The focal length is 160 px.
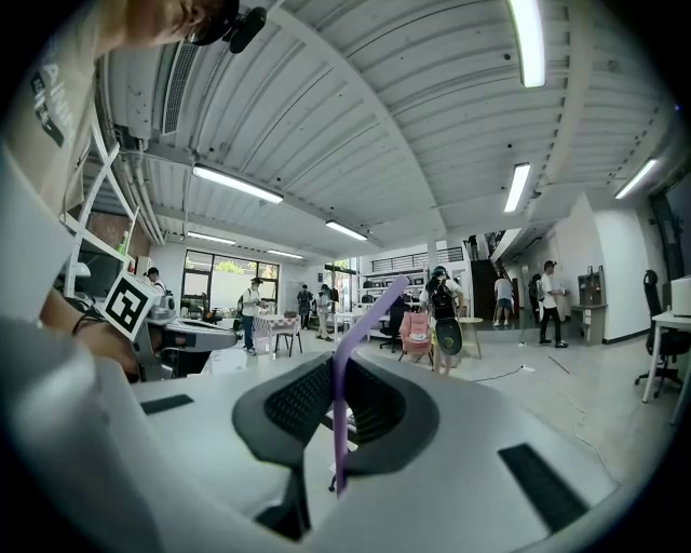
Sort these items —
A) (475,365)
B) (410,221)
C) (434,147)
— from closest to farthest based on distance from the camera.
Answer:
(434,147) → (475,365) → (410,221)

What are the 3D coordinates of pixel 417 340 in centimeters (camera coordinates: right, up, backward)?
(120.5, -112.9, -251.8)

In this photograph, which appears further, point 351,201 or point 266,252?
point 266,252

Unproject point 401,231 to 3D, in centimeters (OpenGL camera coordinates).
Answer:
(143.0, 109.6, -403.8)

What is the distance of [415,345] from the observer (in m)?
2.513

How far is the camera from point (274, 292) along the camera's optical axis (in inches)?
226.29

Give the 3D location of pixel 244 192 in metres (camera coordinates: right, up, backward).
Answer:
(-1.696, 1.361, -2.317)

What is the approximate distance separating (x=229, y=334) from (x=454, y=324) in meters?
2.197

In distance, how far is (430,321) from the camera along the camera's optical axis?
2003 millimetres

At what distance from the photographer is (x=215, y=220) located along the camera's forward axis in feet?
9.990

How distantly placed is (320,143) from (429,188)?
5.279 feet

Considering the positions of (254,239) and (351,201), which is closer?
(351,201)

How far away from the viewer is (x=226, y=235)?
3722 mm

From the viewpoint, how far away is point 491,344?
276.3 centimetres

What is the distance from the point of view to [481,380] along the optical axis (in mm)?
1557

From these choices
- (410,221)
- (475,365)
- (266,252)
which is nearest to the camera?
(475,365)

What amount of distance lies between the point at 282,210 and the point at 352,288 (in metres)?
3.509

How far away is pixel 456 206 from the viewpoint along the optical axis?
2.724 metres

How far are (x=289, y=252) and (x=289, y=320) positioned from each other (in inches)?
114.81

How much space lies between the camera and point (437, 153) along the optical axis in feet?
5.240

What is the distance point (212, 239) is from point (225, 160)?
9.056 ft

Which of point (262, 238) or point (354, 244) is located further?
point (354, 244)

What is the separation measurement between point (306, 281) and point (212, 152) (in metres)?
4.845
